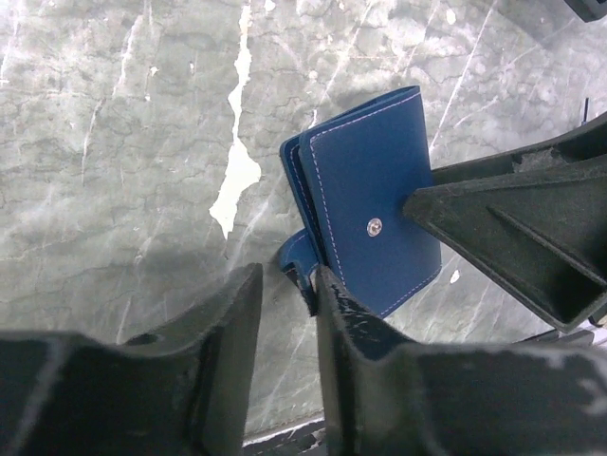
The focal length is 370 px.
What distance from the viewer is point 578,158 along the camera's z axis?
176mm

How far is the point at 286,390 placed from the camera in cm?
19.3

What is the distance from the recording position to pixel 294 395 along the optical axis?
19.6cm

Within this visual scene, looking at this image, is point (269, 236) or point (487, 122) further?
point (487, 122)

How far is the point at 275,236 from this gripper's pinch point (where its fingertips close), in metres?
0.028

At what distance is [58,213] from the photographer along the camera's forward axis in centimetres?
11.9

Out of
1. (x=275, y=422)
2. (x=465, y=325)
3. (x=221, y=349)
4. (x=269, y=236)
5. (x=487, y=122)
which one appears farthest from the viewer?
(x=465, y=325)

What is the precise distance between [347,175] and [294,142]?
2.6cm

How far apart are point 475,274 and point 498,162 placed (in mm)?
110

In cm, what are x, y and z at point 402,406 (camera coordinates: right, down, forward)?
(0.9, 1.6, 3.3)

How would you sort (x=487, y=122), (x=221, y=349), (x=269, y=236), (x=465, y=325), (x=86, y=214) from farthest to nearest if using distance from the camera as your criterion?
(x=465, y=325), (x=487, y=122), (x=269, y=236), (x=86, y=214), (x=221, y=349)

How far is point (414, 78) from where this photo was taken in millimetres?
193

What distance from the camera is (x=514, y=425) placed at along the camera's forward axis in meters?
0.029

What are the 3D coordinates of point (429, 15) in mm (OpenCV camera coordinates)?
(65, -110, 189)

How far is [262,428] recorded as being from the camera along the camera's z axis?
18.9 centimetres

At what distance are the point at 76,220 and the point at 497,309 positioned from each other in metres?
0.304

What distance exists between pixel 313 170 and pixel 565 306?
0.361 ft

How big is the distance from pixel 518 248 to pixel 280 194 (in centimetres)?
10.1

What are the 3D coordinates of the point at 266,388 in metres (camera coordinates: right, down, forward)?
(-0.018, 0.078, 0.184)

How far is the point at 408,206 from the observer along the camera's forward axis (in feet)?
0.550

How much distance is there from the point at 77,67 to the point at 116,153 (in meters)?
0.027

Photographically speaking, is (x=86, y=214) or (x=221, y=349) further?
(x=86, y=214)

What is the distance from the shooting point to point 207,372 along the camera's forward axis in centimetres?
6.8

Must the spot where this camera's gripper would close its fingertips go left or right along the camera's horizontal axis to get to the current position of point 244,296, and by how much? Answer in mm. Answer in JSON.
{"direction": "left", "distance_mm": 18}

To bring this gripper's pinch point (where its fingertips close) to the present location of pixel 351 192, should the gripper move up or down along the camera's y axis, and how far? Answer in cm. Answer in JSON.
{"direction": "up", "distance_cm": 3.5}

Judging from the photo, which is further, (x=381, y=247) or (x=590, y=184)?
(x=381, y=247)

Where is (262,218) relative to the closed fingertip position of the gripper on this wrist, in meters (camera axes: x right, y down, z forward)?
(-0.019, -0.024, 0.012)
